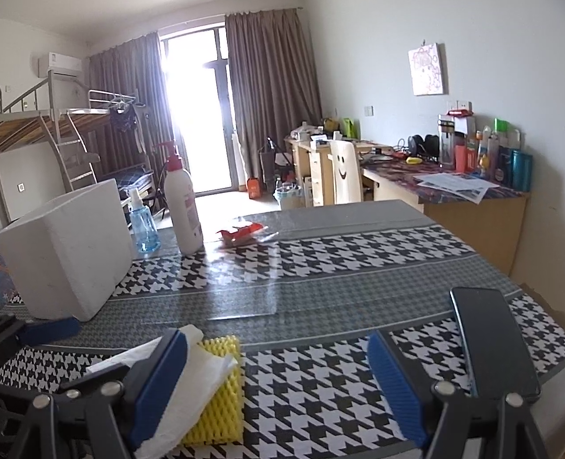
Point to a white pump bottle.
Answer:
(183, 206)

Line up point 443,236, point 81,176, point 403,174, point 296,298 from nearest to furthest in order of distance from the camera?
point 296,298 < point 443,236 < point 403,174 < point 81,176

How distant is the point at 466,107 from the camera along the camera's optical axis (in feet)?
3.196

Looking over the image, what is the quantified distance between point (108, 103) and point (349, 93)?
2535 mm

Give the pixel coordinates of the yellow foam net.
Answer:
(219, 397)

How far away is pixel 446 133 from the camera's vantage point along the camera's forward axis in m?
0.966

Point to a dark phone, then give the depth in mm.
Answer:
[489, 335], 192 mm

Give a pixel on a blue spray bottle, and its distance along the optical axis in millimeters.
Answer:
(143,229), 471 millimeters

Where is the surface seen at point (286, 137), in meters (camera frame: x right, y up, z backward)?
(0.062, 1.283, -3.632)

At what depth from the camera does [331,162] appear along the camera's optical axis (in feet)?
6.074

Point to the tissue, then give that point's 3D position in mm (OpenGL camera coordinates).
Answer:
(197, 384), at (-65, -115, -174)

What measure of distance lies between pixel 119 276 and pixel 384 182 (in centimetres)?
81.0

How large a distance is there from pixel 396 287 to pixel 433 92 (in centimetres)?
138.6

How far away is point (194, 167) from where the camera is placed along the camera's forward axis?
3830mm

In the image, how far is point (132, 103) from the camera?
2.616m

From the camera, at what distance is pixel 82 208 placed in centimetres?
30.2

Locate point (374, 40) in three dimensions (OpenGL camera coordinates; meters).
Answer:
(0.702, 1.483, -1.644)

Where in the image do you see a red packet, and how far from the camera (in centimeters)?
[241, 232], 45.8 centimeters

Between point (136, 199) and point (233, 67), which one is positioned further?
point (233, 67)

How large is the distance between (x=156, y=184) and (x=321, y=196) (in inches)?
102.27

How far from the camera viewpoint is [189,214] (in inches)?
17.16

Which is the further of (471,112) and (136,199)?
(471,112)

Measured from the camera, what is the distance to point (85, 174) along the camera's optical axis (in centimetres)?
169.4
